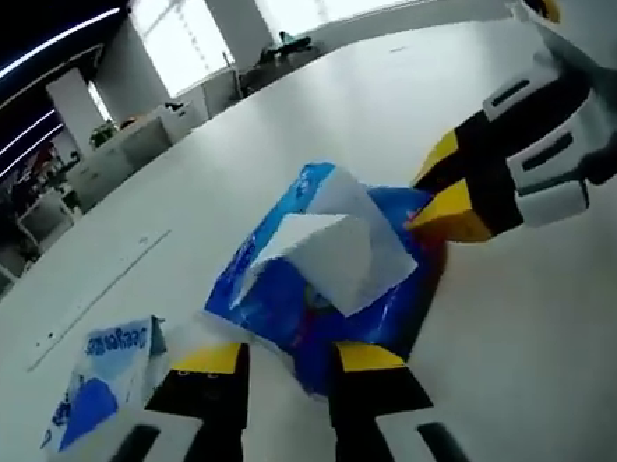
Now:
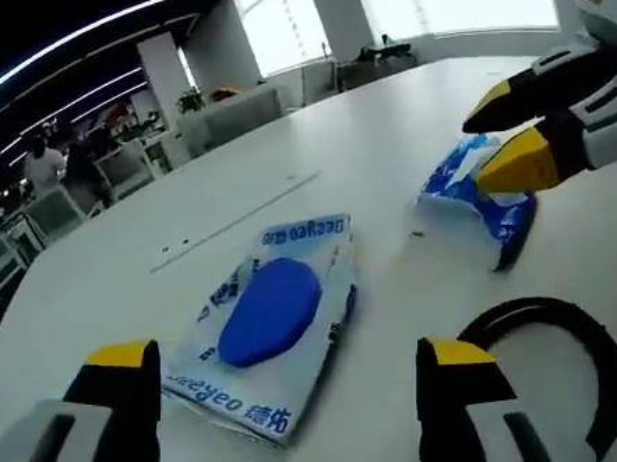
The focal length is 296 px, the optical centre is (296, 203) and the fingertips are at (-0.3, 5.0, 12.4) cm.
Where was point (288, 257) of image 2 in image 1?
[99, 377]
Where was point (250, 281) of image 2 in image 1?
[75, 403]
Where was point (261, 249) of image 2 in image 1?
[85, 361]
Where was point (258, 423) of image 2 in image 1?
out of view
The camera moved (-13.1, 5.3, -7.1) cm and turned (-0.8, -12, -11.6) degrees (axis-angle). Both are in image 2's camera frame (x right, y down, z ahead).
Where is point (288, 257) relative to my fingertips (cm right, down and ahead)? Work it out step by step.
Same point in image 1: (99, 377)
Lens distortion: too large to triangulate
Estimated depth ≈ 26.4 cm
Right of the camera = (x - centre x) * depth / focal length = (288 - 296) * 26.4 / 296 = -0.7 cm
Down from the camera = (y - centre y) * depth / focal length = (257 - 203) * 26.4 / 296 = 4.8 cm
From the fingertips = (right, down, depth) - fingertips = (-0.7, 4.8, 26.4) - (-0.3, 5.0, 12.4) = (-0.4, -0.2, 14.0) cm
Between the fingers? no
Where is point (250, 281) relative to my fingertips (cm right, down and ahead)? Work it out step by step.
Same point in image 1: (75, 403)
Lens distortion: too large to triangulate
Estimated depth ≈ 25.7 cm
Right of the camera ≈ -4.2 cm
Down from the camera ≈ 7.0 cm
From the fingertips = (right, down, depth) - fingertips = (-4.2, 7.0, 25.7) - (-0.3, 5.0, 12.4) = (-3.9, 2.0, 13.3) cm
Between the fingers? no
